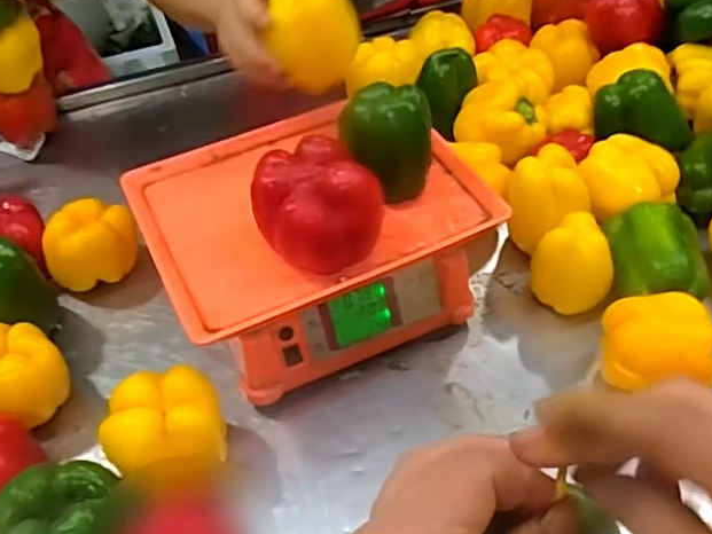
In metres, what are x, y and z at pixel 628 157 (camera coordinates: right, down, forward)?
(0.279, -0.112, 0.715)

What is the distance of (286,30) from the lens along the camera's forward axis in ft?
2.02

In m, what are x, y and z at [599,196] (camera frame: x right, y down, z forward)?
(0.250, -0.072, 0.719)

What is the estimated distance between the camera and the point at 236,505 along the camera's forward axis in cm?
57.1

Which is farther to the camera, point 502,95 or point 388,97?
point 502,95

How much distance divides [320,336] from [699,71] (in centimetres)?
56.7

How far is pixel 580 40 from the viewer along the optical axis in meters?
0.90

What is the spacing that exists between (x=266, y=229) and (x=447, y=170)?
0.20 metres

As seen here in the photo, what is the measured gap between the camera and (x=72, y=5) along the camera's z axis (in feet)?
7.47

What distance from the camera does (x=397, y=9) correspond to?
1.07 meters

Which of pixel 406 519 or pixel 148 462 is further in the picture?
pixel 148 462

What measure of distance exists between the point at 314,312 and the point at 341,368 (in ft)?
0.21

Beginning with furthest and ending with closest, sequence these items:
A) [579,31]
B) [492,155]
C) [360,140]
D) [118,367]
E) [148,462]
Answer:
[579,31]
[492,155]
[118,367]
[360,140]
[148,462]

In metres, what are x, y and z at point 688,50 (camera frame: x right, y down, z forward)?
(0.403, -0.261, 0.847)

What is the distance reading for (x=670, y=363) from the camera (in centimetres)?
57.5

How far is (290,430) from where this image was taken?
62.7 cm

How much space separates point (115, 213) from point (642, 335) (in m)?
0.52

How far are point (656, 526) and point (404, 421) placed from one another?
0.40 metres

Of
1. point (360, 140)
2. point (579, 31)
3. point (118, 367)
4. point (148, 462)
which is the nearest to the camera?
point (148, 462)

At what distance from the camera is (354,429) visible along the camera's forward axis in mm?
626

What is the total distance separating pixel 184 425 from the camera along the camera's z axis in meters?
0.56

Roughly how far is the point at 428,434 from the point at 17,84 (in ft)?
2.07

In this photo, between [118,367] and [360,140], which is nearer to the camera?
[360,140]
